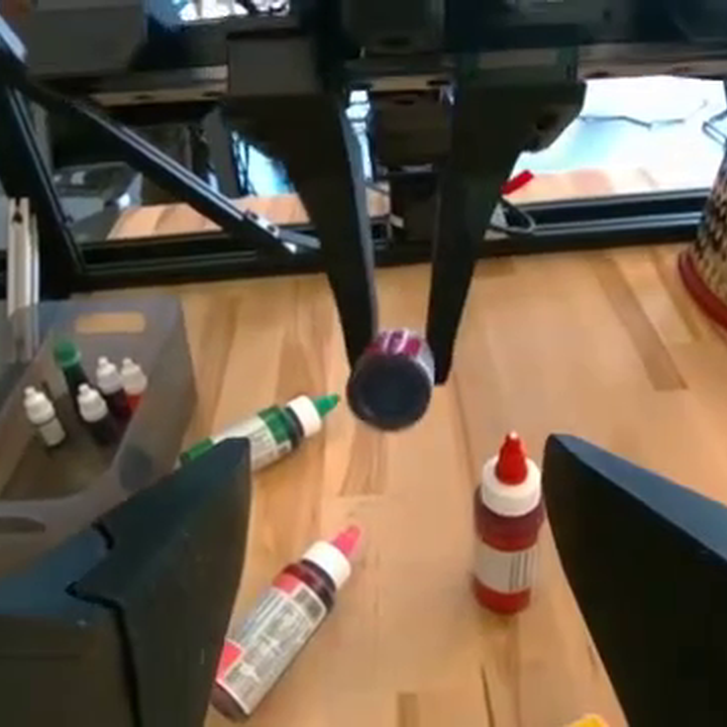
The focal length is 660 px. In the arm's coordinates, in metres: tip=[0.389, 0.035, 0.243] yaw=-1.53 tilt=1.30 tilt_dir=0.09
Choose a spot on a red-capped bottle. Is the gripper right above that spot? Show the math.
Red-capped bottle: at (507, 526)
Where the gripper would land: below the picture
Offset right in the picture ~ 0.037 m
Offset up in the picture ~ 0.126 m
Picture right, in the arm's axes = (cos(yaw), sin(yaw)) = (cos(-1.53), sin(-1.53)) = (0.041, -0.999)
Picture up, in the arm's axes = (-sin(yaw), cos(yaw)) = (0.999, 0.041)
Move = offset right * picture right + offset up * picture up = 0.037 * (0.041, -0.999) + 0.126 * (0.999, 0.041) = (0.127, -0.032) m
Target = tip + move = (0.389, 0.035) + (0.127, -0.032) = (0.516, 0.003) m
Length of the move = sqrt(0.127**2 + (-0.032)**2) = 0.131 m
Lined up (within 0.02 m)? 0.131 >= 0.02, so no
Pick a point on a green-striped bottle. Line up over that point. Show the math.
Green-striped bottle: at (269, 431)
Where the gripper would land: below the picture
Offset right in the picture ~ -0.099 m
Offset up in the picture ~ 0.249 m
Picture right, in the arm's axes = (cos(yaw), sin(yaw)) = (cos(-1.53), sin(-1.53)) = (0.041, -0.999)
Picture up, in the arm's axes = (-sin(yaw), cos(yaw)) = (0.999, 0.041)
Move = offset right * picture right + offset up * picture up = -0.099 * (0.041, -0.999) + 0.249 * (0.999, 0.041) = (0.245, 0.109) m
Target = tip + move = (0.389, 0.035) + (0.245, 0.109) = (0.634, 0.144) m
Length of the move = sqrt(0.245**2 + 0.109**2) = 0.268 m
Already lined up (within 0.02 m)? 0.268 >= 0.02, so no
